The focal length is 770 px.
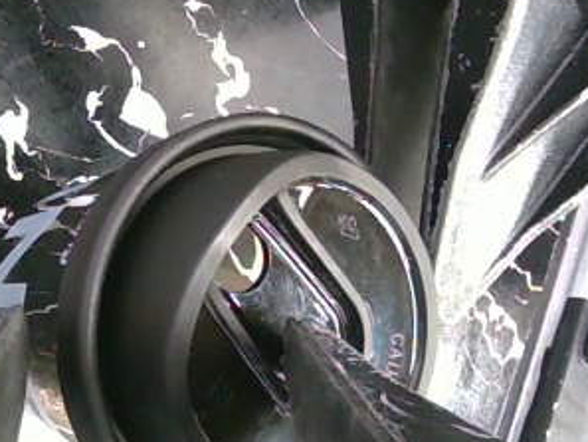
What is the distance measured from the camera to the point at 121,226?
13.8 centimetres

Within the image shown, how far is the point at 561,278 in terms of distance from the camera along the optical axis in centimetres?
45.7

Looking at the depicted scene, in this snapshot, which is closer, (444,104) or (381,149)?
(444,104)

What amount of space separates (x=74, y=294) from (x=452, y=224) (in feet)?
0.271

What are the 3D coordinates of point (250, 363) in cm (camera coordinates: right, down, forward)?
(-0.8, 2.7, 14.5)

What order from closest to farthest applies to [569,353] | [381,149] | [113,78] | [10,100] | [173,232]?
[173,232] < [381,149] < [10,100] < [113,78] < [569,353]

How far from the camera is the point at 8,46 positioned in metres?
0.221

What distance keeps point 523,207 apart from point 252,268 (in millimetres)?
70

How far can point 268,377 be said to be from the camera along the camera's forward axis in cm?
14.9

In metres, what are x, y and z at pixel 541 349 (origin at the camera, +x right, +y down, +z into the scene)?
(0.133, 0.071, 0.446)

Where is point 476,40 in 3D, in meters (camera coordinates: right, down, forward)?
(0.034, -0.034, 0.155)

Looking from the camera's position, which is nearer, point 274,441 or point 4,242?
point 274,441

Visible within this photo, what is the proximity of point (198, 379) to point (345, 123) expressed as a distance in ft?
0.674

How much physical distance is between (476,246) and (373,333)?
0.105 feet

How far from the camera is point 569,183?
186mm

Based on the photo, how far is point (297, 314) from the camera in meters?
0.156

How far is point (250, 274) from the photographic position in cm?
14.8

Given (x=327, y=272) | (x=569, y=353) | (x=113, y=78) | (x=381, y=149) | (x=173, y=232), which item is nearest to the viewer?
(x=173, y=232)

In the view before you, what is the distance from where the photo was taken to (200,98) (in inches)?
10.75

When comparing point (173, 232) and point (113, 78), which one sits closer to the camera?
point (173, 232)

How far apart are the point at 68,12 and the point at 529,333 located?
30.0cm

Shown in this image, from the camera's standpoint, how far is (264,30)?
0.296 meters

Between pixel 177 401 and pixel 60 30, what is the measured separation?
14.8 cm
